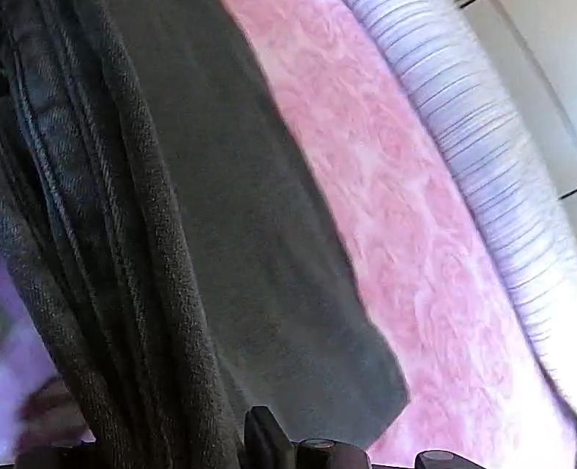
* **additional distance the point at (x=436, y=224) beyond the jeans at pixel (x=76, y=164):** 22.8 inches
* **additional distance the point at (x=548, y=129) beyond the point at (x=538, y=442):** 40.2 inches
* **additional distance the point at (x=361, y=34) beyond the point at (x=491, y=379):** 7.5 inches
